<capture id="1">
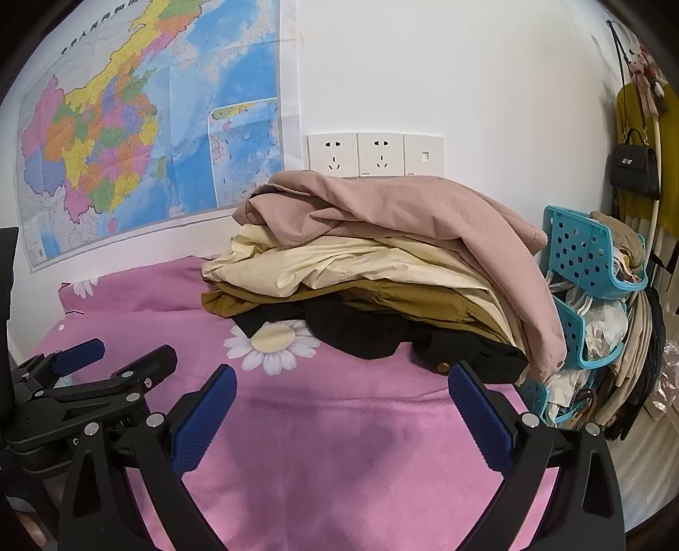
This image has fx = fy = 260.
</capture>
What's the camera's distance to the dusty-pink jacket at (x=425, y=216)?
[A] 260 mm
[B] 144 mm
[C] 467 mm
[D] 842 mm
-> A
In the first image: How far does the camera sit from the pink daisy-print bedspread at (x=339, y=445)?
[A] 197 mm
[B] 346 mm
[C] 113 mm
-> A
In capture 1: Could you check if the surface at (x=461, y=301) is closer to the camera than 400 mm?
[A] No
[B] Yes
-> B
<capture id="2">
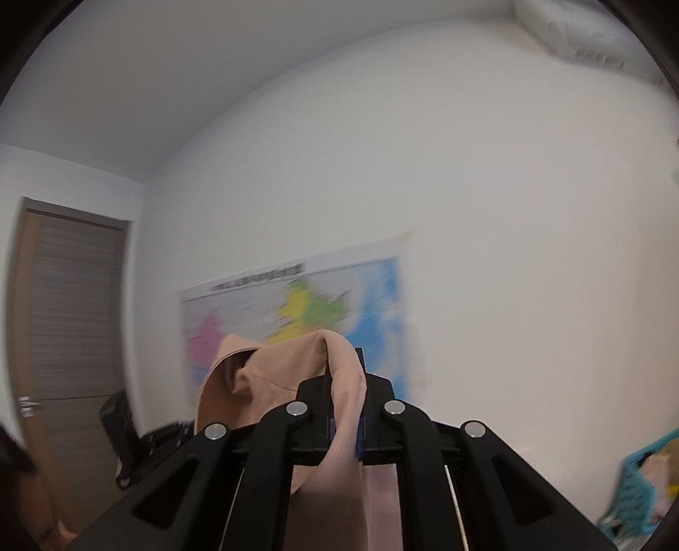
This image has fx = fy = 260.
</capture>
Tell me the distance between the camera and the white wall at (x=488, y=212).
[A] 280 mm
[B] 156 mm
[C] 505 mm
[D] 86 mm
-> C
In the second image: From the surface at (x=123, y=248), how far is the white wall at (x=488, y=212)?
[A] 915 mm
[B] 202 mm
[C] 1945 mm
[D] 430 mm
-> C
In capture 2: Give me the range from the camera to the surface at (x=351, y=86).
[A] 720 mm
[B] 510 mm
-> A
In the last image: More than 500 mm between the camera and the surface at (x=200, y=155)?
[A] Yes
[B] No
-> A
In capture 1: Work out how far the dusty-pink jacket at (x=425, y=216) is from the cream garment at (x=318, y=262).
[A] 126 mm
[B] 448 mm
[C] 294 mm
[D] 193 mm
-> A
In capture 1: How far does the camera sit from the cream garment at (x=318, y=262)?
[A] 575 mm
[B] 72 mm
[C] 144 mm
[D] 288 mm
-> D
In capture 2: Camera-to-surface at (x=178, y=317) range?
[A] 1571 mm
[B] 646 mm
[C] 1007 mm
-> C
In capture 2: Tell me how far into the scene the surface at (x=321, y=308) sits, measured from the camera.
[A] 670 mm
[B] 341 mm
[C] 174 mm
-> A
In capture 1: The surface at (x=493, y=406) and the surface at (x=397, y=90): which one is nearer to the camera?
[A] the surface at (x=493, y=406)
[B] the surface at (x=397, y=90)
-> A
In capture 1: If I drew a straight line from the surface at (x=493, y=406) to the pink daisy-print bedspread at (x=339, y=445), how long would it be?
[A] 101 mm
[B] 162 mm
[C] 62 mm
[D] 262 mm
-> B
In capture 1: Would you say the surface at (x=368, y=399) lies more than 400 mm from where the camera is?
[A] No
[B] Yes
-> A
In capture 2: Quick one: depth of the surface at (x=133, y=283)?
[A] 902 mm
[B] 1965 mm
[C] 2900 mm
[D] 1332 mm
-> D
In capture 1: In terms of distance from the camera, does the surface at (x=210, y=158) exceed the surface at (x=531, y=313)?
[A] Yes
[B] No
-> A
